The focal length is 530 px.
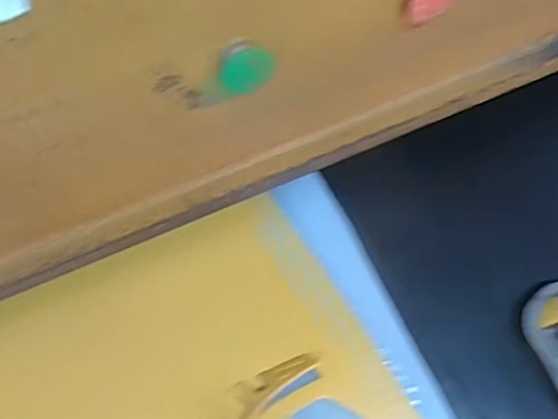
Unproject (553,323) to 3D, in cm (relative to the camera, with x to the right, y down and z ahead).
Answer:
(24.4, 10.1, 47.0)

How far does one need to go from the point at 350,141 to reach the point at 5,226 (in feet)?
0.996

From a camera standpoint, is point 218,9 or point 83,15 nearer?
point 83,15

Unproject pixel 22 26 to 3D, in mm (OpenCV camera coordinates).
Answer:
(-137, -98, 283)

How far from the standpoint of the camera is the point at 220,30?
13.61 inches

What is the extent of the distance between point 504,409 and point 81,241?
396 millimetres

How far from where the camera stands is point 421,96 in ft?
1.636

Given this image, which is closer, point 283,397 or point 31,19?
point 31,19

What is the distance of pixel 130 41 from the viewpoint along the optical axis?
1.060 ft

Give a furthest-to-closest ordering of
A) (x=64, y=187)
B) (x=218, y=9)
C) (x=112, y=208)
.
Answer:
1. (x=112, y=208)
2. (x=64, y=187)
3. (x=218, y=9)

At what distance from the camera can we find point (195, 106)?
395 millimetres

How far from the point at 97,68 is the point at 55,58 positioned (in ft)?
0.090

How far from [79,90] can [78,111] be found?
0.78 inches

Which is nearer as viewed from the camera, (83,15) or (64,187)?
(83,15)

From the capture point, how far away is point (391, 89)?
483 millimetres

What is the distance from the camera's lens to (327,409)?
0.428m

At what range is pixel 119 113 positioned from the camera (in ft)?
1.230

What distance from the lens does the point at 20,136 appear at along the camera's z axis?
34.6cm

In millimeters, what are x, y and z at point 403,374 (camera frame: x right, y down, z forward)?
(106, 140, 449)

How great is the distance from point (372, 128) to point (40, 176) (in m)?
0.290

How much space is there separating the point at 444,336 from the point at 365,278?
0.104m

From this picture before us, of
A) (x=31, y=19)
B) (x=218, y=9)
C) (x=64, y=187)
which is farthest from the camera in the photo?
(x=64, y=187)

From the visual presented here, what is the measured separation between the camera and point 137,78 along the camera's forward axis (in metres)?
0.353
